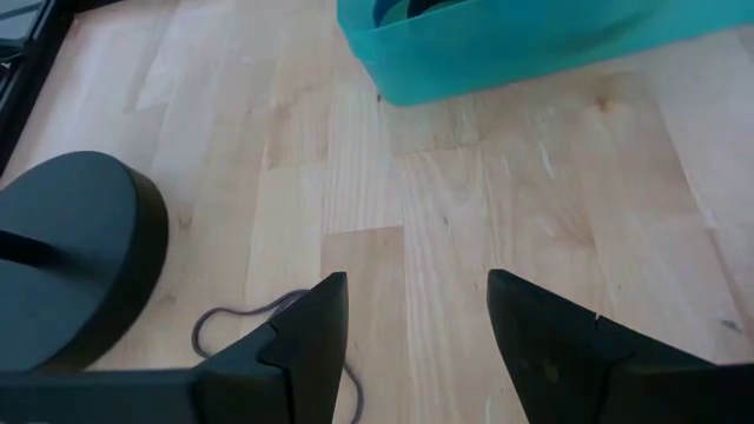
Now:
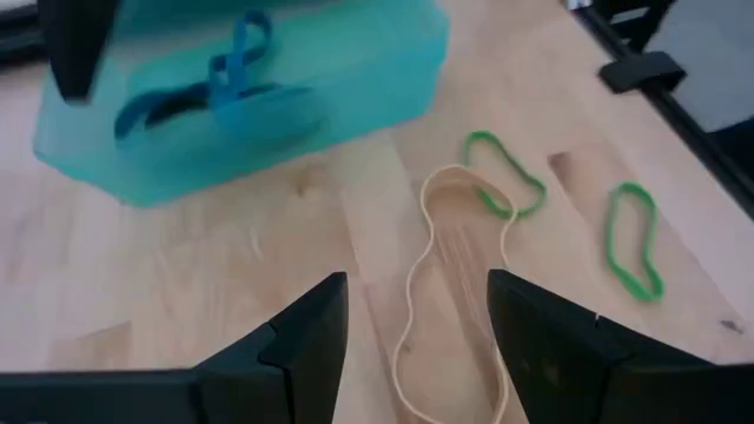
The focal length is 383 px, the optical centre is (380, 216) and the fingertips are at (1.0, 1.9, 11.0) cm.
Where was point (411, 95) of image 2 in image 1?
out of view
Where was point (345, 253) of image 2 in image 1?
[676, 187]
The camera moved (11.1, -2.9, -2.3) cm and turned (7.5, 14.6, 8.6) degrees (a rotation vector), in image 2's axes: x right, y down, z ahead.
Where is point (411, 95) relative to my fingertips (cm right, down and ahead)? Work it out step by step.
Match in image 1: out of view, so can't triangulate
Depth by eye ≈ 26.0 cm
Right of the camera = (x − centre x) × depth / focal length = (411 − 380) × 26.0 / 383 = 2.1 cm
Down from the camera = (y − centre y) × depth / focal length = (95 − 216) × 26.0 / 383 = -8.2 cm
Offset = (right, down, depth) − fingertips = (2.1, -8.2, 26.0) − (1.0, 1.9, 11.0) = (1.1, -10.1, 15.0) cm
Between the fingers? no
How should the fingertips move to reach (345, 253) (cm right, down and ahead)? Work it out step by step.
Match in image 1: (676, 187)
Lens distortion: small
With the camera's turn undone = (676, 187) rotated by (-7.5, -14.6, -8.6) degrees = (539, 207)
Shift in x = 539 − 345 = 194 px
Pixels from centre = 539 − 380 = 159 px
Depth = (focal length × move right − pixels from centre × move ahead) / shift = (383 × 11.1 − 159 × (-2.3)) / 194 = (4251.3 − (-365.7)) / 194 = 4617 / 194 = 23.8 cm
Right of the camera = (x − centre x) × depth / focal length = (345 − 380) × 23.8 / 383 = -2.2 cm
Down from the camera = (y − centre y) × depth / focal length = (253 − 216) × 23.8 / 383 = 2.3 cm
Offset = (right, down, depth) − fingertips = (-2.2, 2.3, 23.8) − (1.0, 1.9, 11.0) = (-3.2, 0.4, 12.8) cm
Between the fingers? no
